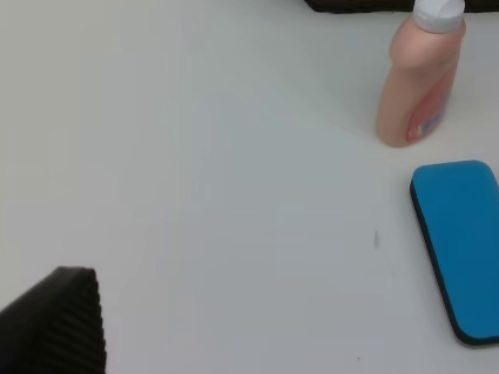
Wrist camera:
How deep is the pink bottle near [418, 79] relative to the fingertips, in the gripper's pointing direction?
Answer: ~293mm.
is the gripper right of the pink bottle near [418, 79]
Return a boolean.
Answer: False
